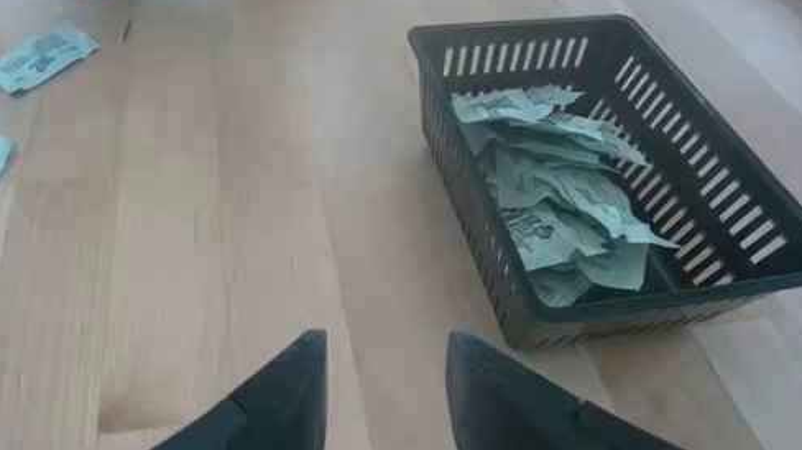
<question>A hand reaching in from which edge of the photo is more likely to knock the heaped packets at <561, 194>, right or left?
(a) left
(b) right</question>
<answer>(b) right</answer>
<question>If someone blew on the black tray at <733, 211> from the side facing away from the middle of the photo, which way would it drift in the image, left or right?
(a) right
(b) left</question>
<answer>(b) left</answer>
